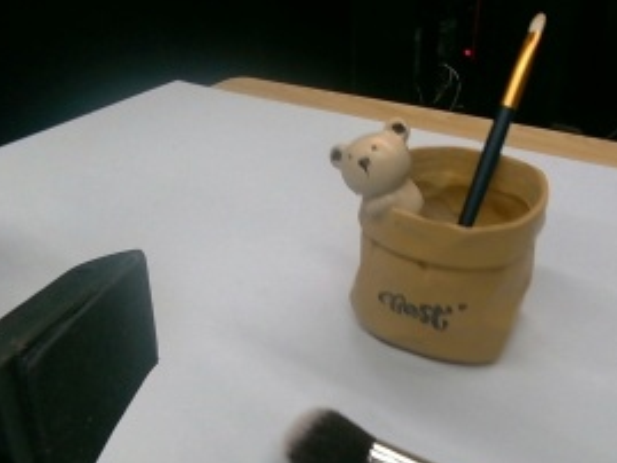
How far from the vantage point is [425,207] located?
24.2 cm

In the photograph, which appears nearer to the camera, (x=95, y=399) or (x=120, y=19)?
(x=95, y=399)

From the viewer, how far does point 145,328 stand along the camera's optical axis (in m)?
0.085

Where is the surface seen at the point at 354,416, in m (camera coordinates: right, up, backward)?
(0.020, -0.078, -0.207)

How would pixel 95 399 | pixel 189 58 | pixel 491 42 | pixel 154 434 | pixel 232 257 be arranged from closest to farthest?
1. pixel 95 399
2. pixel 154 434
3. pixel 232 257
4. pixel 189 58
5. pixel 491 42

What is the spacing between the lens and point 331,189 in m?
0.375

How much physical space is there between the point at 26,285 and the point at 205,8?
131.2 cm

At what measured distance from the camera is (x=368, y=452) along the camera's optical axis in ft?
0.578

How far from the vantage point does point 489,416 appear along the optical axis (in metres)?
0.198

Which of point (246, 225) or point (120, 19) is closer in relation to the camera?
point (246, 225)

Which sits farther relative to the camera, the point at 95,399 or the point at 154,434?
the point at 154,434

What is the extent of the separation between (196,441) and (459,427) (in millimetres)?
109

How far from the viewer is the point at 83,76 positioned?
1.176 meters

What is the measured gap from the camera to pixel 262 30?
1.617 metres

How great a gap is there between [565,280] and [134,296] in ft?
0.805

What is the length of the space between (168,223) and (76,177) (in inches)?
5.02

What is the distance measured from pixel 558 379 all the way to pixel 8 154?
499mm

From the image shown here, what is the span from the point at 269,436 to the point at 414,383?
0.066 meters

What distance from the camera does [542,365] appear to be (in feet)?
0.706

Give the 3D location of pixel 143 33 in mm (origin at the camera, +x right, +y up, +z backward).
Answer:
(-409, 495, -1292)

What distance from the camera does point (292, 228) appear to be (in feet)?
1.097

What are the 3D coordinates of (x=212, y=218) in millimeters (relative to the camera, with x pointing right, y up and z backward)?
(-67, 9, -357)

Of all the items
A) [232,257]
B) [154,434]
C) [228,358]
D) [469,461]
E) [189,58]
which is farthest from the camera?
[189,58]
